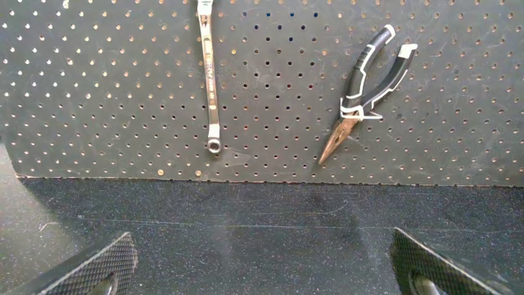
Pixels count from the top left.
**how far to the shiny metal wrench from the fingertips
[centimetres] Digits only.**
25.0

**the pegboard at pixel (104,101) or the pliers at pixel (357,105) closer to fingers**
pliers

